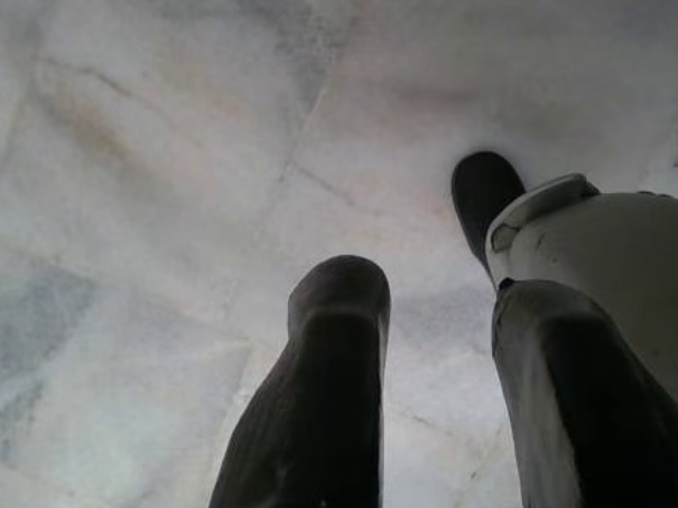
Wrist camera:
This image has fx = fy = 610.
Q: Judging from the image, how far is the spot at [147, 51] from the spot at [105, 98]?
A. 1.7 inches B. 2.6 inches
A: B.
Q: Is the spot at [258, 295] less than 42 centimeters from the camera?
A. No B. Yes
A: A.
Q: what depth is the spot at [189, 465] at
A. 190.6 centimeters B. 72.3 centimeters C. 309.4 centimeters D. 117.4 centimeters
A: B.
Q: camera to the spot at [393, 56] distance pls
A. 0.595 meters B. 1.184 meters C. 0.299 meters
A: A.
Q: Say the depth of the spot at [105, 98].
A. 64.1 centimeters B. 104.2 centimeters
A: A.
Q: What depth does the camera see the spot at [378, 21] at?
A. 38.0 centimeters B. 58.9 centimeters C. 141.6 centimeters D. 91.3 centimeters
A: B.
